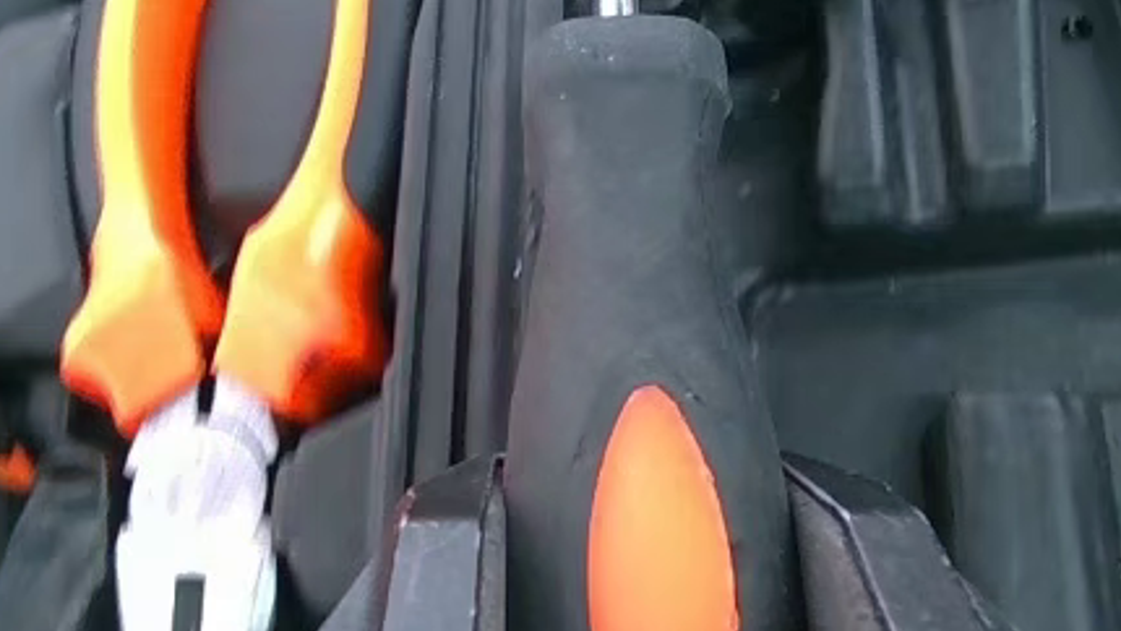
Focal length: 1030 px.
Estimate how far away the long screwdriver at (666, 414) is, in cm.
8.1
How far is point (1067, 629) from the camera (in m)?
0.098
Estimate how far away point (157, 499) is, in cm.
12.3
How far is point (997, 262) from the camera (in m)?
0.118
